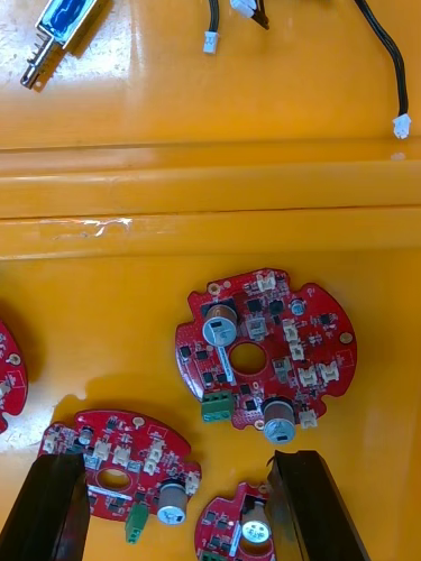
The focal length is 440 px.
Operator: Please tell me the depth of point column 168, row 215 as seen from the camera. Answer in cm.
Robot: 14.9
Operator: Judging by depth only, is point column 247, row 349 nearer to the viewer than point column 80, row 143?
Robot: No.
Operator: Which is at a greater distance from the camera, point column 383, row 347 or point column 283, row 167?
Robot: point column 383, row 347
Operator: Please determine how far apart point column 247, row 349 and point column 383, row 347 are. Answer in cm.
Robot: 7.2
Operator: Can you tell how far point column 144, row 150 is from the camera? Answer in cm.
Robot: 19.1
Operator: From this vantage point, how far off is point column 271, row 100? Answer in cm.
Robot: 19.7
